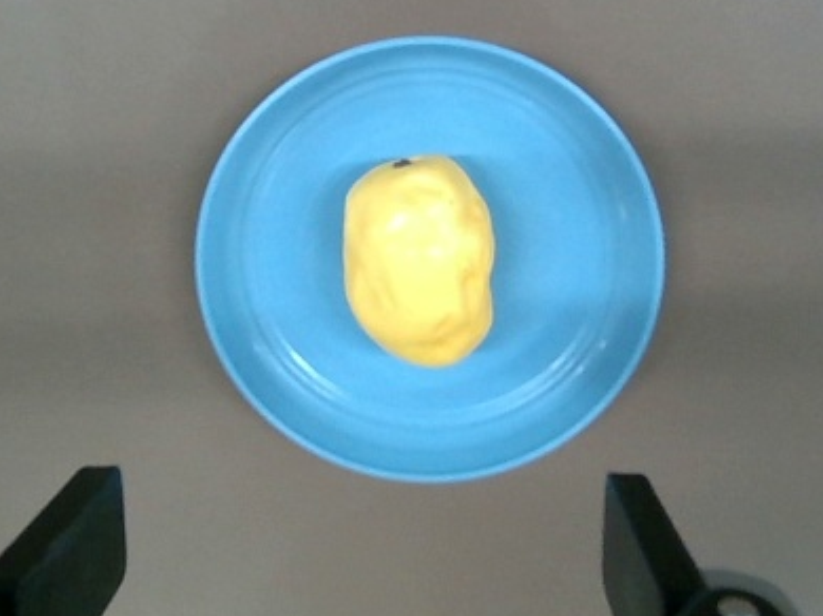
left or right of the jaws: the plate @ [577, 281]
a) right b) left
a) right
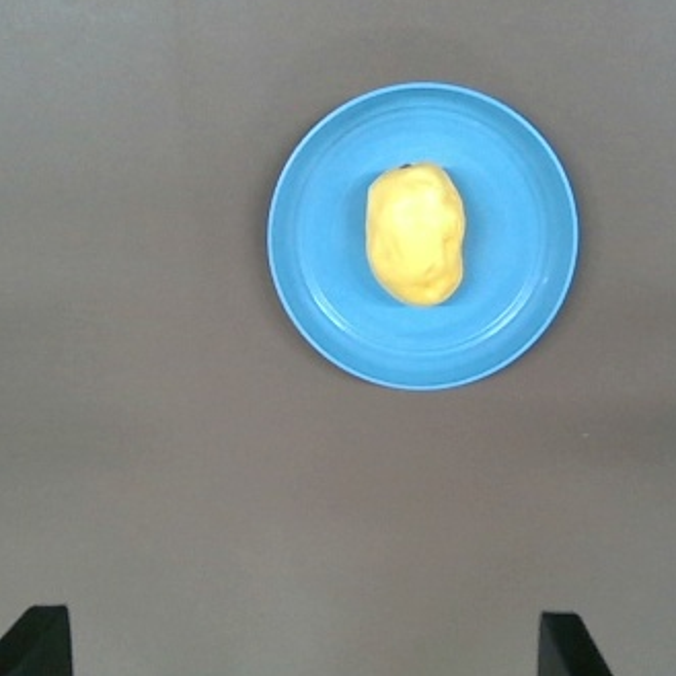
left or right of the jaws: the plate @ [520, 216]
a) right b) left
a) right
